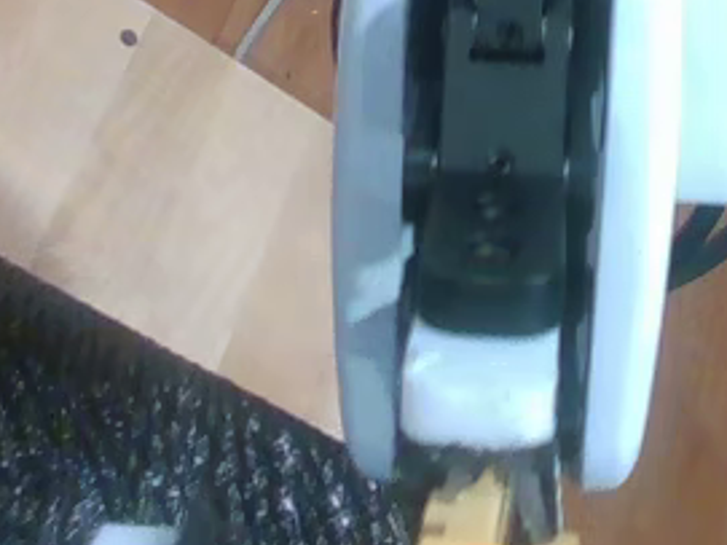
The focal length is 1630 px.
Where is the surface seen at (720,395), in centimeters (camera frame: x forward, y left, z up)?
(201.8, -44.4, -15.5)

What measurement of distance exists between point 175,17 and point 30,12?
1.06 meters

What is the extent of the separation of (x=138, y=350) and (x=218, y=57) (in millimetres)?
216

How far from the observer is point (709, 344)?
6.665 ft

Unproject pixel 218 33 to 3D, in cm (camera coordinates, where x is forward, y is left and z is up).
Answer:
(177.3, 15.5, 25.7)

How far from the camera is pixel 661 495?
1.91 meters

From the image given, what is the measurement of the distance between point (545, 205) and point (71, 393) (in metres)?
0.35

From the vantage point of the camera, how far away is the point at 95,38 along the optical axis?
0.72 metres

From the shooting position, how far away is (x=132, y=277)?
2.286 feet

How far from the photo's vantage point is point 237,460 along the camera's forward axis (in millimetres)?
586

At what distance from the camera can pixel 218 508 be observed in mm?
577

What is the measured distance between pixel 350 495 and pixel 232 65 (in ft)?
0.78

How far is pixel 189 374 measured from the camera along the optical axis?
1.918ft

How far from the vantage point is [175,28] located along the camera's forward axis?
29.33 inches

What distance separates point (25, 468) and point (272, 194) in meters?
0.24

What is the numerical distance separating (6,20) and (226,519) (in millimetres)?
248

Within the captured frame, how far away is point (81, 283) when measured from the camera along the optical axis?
68.3 centimetres

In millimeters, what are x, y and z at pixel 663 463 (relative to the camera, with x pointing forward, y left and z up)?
(1929, -356, -227)
